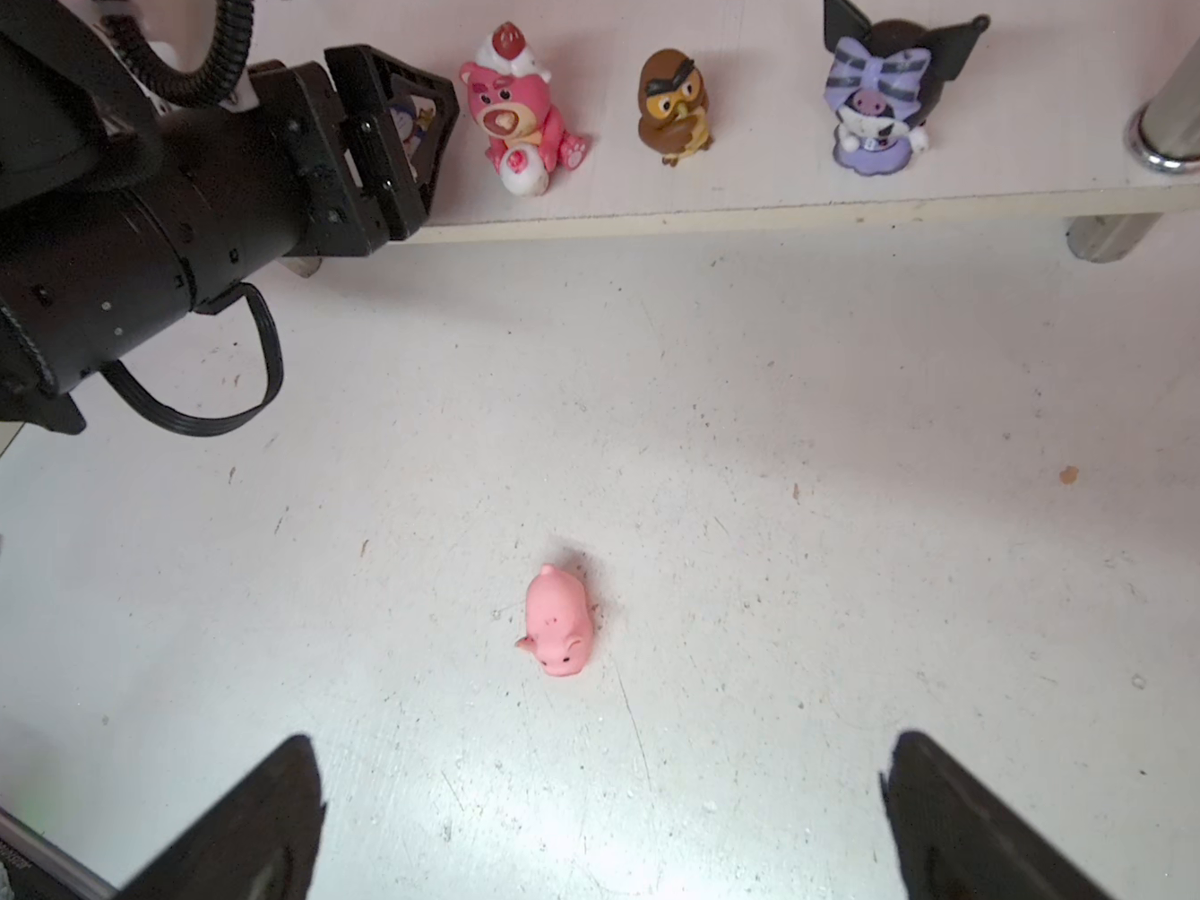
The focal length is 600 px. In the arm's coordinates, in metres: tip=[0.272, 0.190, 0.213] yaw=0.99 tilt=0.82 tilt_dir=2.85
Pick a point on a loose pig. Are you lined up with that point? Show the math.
Loose pig: pixel (558, 624)
Going straight down, the gripper lands at: (731, 679)
Error right in the image ≈ -0.077 m
Error up in the image ≈ 0.023 m
Image right, in the arm's axes = (cos(yaw), sin(yaw)) = (cos(0.99), sin(0.99)) = (0.549, 0.836)
Image up, in the arm's axes = (-sin(yaw), cos(yaw)) = (-0.836, 0.549)
Move = error right × image right + error up × image up = -0.077 × (0.549, 0.836) + 0.023 × (-0.836, 0.549) = (-0.062, -0.052) m
New position = tip + move = (0.272, 0.190) + (-0.062, -0.052) = (0.210, 0.138) m
Distance to move = √((-0.062)² + (-0.052)²) = 0.081 m
Lined up (within 0.02 m)? 0.081 ≥ 0.02, so no
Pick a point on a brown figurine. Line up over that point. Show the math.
Brown figurine: pixel (674, 106)
Going straight down, the gripper lands at: (731, 679)
Error right in the image ≈ 0.000 m
Error up in the image ≈ 0.214 m
Image right, in the arm's axes = (cos(yaw), sin(yaw)) = (cos(0.99), sin(0.99)) = (0.549, 0.836)
Image up, in the arm's axes = (-sin(yaw), cos(yaw)) = (-0.836, 0.549)
Move = error right × image right + error up × image up = 0.000 × (0.549, 0.836) + 0.214 × (-0.836, 0.549) = (-0.179, 0.117) m
New position = tip + move = (0.272, 0.190) + (-0.179, 0.117) = (0.093, 0.307) m
Distance to move = √((-0.179)² + 0.117²) = 0.214 m
Lined up to begin with (within 0.02 m)? 0.214 ≥ 0.02, so no
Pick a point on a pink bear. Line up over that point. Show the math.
Pink bear: pixel (519, 106)
Going straight down, the gripper lands at: (731, 679)
Error right in the image ≈ -0.067 m
Error up in the image ≈ 0.225 m
Image right, in the arm's axes = (cos(yaw), sin(yaw)) = (cos(0.99), sin(0.99)) = (0.549, 0.836)
Image up, in the arm's axes = (-sin(yaw), cos(yaw)) = (-0.836, 0.549)
Move = error right × image right + error up × image up = -0.067 × (0.549, 0.836) + 0.225 × (-0.836, 0.549) = (-0.225, 0.068) m
New position = tip + move = (0.272, 0.190) + (-0.225, 0.068) = (0.047, 0.258) m
Distance to move = √((-0.225)² + 0.068²) = 0.235 m
Lined up to begin with (within 0.02 m)? 0.235 ≥ 0.02, so no
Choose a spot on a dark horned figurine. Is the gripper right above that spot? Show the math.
Dark horned figurine: pixel (876, 91)
Going straight down, the gripper lands at: (731, 679)
Error right in the image ≈ 0.073 m
Error up in the image ≈ 0.184 m
Image right, in the arm's axes = (cos(yaw), sin(yaw)) = (cos(0.99), sin(0.99)) = (0.549, 0.836)
Image up, in the arm's axes = (-sin(yaw), cos(yaw)) = (-0.836, 0.549)
Move = error right × image right + error up × image up = 0.073 × (0.549, 0.836) + 0.184 × (-0.836, 0.549) = (-0.114, 0.162) m
New position = tip + move = (0.272, 0.190) + (-0.114, 0.162) = (0.158, 0.352) m
Distance to move = √((-0.114)² + 0.162²) = 0.198 m
Lined up (within 0.02 m)? 0.198 ≥ 0.02, so no
